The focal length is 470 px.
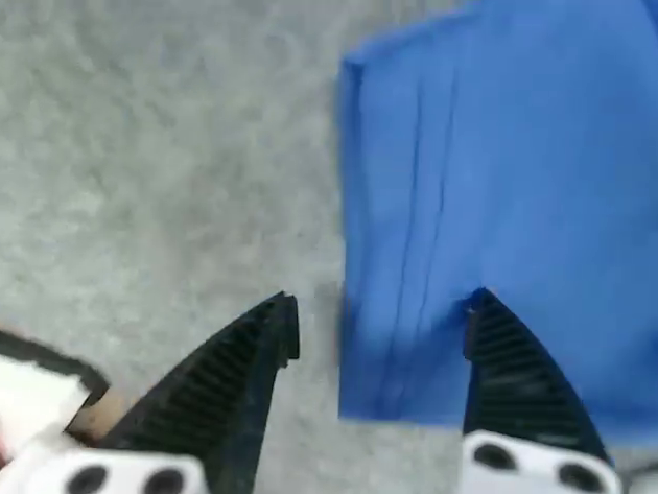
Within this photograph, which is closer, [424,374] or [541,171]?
[541,171]

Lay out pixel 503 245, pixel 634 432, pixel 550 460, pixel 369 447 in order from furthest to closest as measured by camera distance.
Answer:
1. pixel 369 447
2. pixel 634 432
3. pixel 503 245
4. pixel 550 460

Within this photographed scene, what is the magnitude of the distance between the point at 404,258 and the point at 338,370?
0.046 meters

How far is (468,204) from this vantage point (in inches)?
4.56

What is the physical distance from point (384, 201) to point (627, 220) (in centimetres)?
5.7

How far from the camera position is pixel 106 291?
145 mm

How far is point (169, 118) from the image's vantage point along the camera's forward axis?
0.373ft

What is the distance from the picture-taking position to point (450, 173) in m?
0.113

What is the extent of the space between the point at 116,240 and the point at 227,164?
0.043 metres

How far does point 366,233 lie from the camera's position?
12.4cm

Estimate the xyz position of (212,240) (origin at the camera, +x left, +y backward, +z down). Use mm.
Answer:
(32, -131, -2)

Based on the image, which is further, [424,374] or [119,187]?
[424,374]

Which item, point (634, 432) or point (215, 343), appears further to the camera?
point (634, 432)

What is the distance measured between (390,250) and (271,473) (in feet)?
0.364

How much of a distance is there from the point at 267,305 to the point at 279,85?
56 mm

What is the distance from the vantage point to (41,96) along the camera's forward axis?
115 mm

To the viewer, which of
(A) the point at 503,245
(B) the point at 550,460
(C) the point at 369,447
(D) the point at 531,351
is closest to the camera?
(B) the point at 550,460

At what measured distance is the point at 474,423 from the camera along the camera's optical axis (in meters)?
0.083

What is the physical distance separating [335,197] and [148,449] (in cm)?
6.9

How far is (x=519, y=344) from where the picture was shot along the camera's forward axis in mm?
100

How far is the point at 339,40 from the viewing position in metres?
0.101

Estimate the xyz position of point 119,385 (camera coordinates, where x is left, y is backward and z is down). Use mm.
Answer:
(74, -168, 49)

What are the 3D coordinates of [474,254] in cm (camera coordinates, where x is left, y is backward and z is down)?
(-3.7, -12.3, 0.2)
